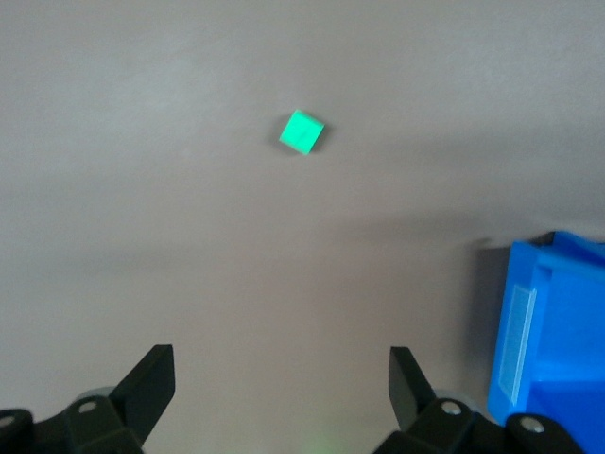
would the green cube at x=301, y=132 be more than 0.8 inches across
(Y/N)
Y

